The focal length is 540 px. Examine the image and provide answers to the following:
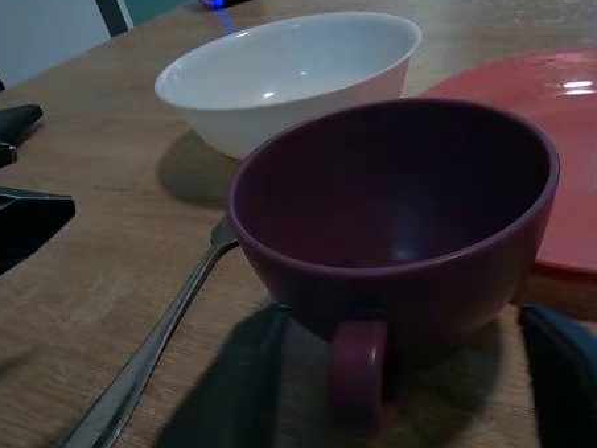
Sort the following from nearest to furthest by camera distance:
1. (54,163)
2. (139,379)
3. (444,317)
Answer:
(444,317) < (139,379) < (54,163)

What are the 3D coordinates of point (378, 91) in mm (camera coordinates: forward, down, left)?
(252, -61, -38)

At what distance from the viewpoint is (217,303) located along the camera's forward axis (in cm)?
21.6

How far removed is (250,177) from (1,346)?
0.14 metres

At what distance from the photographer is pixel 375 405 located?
0.11 meters

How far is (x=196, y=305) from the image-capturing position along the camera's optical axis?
218 millimetres

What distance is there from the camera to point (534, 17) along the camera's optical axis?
40.9 centimetres

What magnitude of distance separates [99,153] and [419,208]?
0.26 metres

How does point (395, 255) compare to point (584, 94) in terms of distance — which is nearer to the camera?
point (395, 255)

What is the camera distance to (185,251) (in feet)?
0.83

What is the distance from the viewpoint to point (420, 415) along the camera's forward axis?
15.0 cm

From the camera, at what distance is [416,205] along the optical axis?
0.19 m

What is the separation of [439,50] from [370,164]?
243 millimetres

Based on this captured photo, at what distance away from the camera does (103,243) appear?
0.908 feet

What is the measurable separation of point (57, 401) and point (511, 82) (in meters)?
0.26

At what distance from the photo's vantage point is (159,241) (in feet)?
0.87

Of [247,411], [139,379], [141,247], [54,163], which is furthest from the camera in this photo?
[54,163]

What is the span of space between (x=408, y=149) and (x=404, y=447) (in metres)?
0.10

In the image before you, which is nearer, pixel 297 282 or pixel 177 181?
pixel 297 282

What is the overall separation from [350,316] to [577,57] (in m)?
0.24

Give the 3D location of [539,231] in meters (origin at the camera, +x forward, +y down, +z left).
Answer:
(0.126, 0.002, -0.059)

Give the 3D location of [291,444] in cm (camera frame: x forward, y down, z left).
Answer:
(15.3, 6.4, 0.2)

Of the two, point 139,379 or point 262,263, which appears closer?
point 262,263
